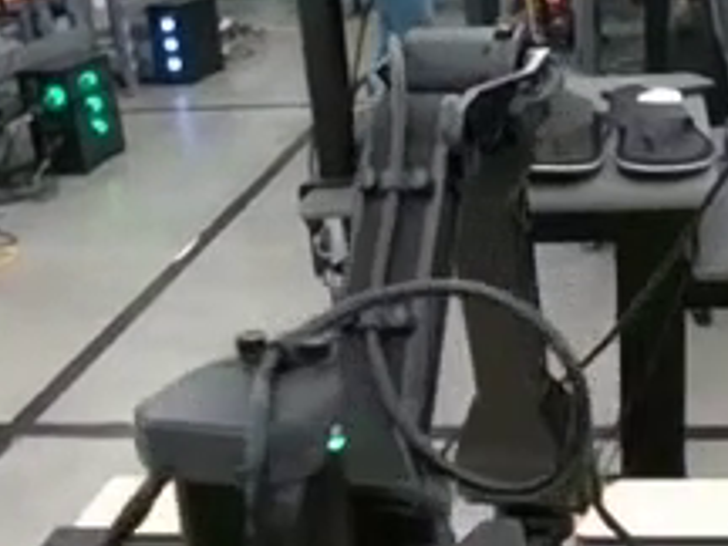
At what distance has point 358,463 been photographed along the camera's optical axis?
1.349 feet

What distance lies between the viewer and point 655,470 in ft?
4.059

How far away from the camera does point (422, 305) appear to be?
0.449m

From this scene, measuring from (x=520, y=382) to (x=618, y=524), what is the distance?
15.3 cm

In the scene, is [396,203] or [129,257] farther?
[129,257]

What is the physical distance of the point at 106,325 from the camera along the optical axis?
3.614 m

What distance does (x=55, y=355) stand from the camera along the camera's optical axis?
3.428m

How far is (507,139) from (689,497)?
16.78 inches

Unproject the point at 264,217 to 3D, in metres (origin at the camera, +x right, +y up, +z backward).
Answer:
(-0.374, 0.212, -4.448)

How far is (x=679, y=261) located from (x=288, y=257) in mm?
2961

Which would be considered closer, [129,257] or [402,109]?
[402,109]

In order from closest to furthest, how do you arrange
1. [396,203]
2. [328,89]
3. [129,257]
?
[396,203], [328,89], [129,257]

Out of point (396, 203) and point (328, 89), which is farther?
point (328, 89)

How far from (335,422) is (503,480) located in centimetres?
37.8

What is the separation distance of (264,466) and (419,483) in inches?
3.64

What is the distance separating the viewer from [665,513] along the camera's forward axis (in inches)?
32.53

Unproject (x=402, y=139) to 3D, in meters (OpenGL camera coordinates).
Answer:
(0.019, 0.057, -0.485)

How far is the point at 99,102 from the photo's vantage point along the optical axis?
5.430 m

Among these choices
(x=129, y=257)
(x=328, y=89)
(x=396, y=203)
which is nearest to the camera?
(x=396, y=203)

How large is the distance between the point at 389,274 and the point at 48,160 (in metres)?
5.094

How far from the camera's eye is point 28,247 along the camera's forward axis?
439.8cm

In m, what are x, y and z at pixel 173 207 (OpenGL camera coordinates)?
(-0.763, 0.261, -4.695)

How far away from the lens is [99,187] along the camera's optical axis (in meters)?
5.053
